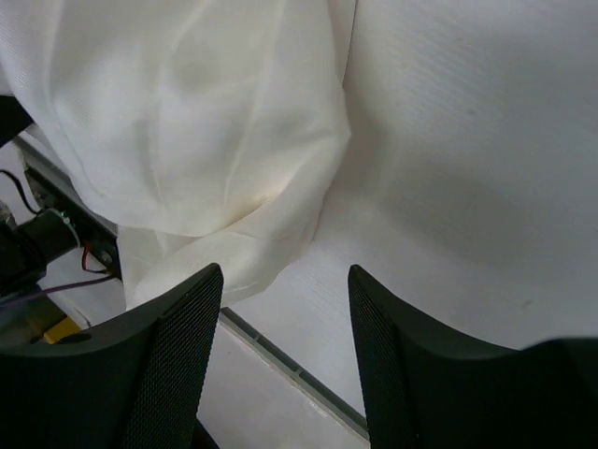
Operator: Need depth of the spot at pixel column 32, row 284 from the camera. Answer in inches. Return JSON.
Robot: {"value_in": 18.6}
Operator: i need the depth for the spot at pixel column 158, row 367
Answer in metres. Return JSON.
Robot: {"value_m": 0.083}
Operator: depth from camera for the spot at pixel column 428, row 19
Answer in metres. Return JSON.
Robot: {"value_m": 0.147}
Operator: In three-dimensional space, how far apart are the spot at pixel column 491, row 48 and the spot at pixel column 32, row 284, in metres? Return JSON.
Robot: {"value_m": 0.555}
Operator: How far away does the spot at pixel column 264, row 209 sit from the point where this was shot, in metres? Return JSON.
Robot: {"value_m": 0.186}
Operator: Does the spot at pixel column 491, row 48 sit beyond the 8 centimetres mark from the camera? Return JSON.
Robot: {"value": true}
